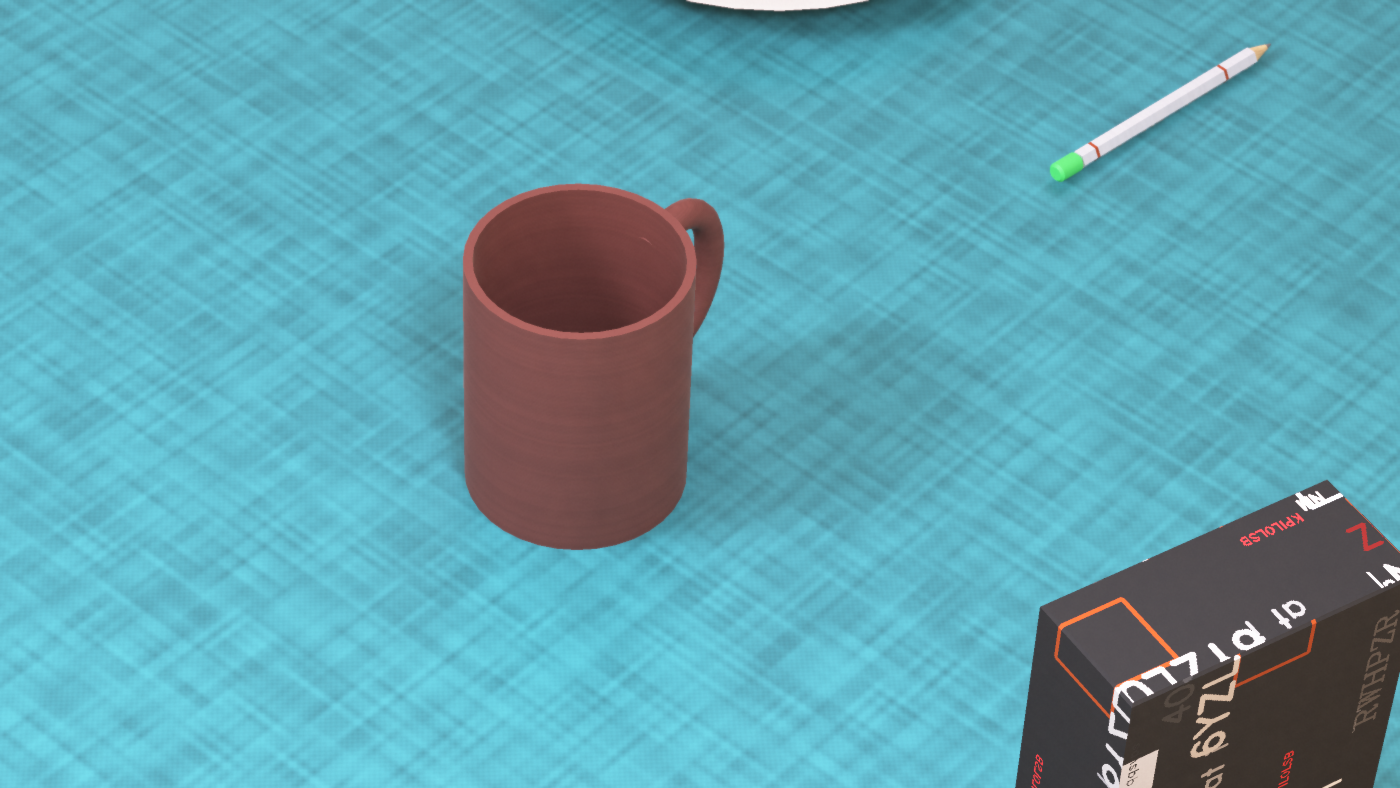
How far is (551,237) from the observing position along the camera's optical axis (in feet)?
4.244

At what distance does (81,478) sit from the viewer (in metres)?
1.311

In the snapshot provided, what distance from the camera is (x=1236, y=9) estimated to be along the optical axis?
4.962 feet

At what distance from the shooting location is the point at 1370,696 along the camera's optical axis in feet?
3.550

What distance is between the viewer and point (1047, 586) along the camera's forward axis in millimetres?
1291

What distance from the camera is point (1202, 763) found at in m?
1.055

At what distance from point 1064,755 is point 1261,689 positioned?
5.5 cm

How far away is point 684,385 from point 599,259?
55 mm

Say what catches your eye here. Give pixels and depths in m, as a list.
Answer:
- mug (589, 398): 1.249 m

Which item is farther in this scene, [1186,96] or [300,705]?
[1186,96]

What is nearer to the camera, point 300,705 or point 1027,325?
point 300,705

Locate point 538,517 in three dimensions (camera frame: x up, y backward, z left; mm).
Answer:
(-40, -1287, 52)

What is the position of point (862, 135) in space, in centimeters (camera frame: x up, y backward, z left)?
(9.4, -145.1, -5.9)

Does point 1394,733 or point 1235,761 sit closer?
point 1235,761

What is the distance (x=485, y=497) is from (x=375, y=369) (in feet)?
0.261

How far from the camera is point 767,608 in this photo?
127.9 centimetres

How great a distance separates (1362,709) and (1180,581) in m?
0.073

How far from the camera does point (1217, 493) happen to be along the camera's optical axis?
1324 mm
